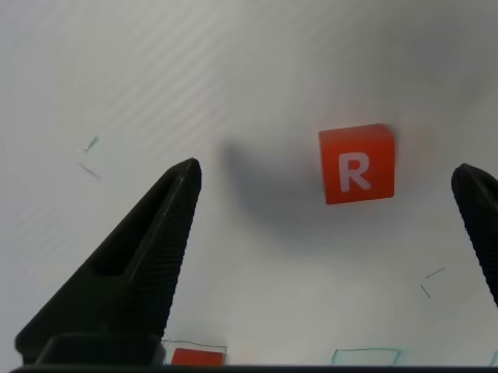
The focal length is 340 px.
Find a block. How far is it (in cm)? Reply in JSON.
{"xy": [358, 148], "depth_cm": 13.3}
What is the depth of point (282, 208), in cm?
16.4
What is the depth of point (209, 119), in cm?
14.2
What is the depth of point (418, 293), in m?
0.193
